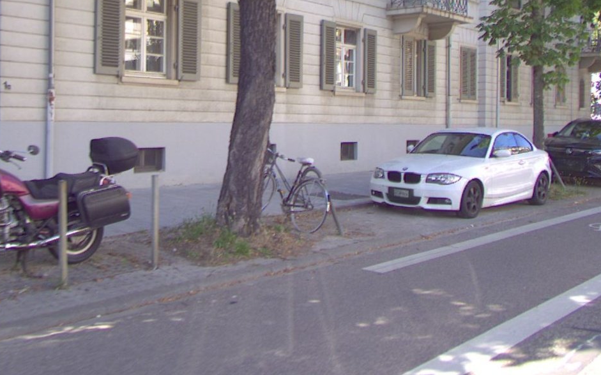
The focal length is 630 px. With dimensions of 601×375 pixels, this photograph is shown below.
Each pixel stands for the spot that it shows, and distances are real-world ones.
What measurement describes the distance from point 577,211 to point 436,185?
2.93 metres

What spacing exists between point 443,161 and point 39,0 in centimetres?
705

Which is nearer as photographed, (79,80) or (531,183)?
(79,80)

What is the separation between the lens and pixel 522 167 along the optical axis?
467 inches

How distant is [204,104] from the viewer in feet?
41.8

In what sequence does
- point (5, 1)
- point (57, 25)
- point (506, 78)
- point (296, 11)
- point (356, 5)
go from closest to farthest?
point (5, 1) → point (57, 25) → point (296, 11) → point (356, 5) → point (506, 78)

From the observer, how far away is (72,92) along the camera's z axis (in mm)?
10331

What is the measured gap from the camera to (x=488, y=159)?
11.1 metres

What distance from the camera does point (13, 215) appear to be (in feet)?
17.9

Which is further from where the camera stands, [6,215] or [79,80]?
[79,80]

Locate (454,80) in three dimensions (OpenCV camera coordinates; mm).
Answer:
(4745, -3285, 20876)

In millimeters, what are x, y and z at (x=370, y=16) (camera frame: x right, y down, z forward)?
(1856, -4430, 17304)

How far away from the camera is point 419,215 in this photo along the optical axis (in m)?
10.5

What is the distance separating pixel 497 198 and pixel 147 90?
249 inches

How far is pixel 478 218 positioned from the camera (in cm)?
1047

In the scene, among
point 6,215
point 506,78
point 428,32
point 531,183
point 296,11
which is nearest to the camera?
point 6,215

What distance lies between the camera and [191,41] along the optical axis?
1222 cm

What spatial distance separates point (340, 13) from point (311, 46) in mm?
1525

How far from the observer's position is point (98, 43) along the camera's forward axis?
10.6m

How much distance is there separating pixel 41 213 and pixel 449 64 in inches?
682

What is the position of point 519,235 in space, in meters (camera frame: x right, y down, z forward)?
(2.83, 0.58, 9.15)

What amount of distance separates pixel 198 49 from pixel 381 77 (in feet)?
22.9

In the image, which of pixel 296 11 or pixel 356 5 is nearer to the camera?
pixel 296 11
